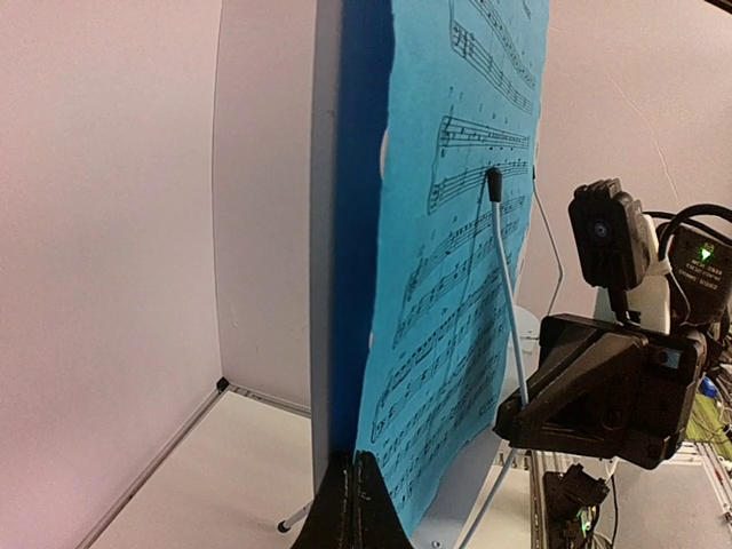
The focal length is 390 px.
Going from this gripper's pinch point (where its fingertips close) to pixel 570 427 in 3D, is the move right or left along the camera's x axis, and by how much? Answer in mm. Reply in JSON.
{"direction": "right", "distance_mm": 103}

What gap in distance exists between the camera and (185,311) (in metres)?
0.707

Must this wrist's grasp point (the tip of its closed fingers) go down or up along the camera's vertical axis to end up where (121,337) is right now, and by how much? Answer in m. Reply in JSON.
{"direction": "down", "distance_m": 0.058}

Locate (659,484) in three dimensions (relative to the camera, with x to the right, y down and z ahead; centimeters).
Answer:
(69.5, 49.6, 60.3)

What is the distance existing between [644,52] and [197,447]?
1090 mm

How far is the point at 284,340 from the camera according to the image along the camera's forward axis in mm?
808

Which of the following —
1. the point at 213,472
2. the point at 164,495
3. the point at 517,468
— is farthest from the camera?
the point at 517,468

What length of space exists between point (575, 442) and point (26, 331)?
543 millimetres

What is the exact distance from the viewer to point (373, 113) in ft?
0.222

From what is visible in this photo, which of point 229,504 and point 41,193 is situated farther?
point 229,504

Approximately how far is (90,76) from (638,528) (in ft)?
3.904

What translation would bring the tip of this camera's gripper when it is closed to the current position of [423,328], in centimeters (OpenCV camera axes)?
(2.0, -3.5, 1.6)

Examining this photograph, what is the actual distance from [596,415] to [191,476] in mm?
707

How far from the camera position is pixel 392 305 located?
0.293 ft

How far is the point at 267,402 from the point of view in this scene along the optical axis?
33.61 inches

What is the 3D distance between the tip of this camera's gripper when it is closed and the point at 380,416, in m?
0.016

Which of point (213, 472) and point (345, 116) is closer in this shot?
point (345, 116)

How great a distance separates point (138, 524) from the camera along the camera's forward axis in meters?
0.493

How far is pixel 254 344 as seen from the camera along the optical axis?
0.836 metres

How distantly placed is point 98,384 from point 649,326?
2.143ft

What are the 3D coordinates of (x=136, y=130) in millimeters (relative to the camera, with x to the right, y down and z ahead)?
(-320, -200, 484)

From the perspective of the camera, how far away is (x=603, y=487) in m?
0.481

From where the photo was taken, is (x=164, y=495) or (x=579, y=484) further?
(x=164, y=495)

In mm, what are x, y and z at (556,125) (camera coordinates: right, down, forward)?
(316, -224, 529)

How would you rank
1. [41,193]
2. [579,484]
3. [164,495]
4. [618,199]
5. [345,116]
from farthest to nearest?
[164,495] > [579,484] > [41,193] > [618,199] > [345,116]

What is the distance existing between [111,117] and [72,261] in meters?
0.200

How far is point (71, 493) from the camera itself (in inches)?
16.53
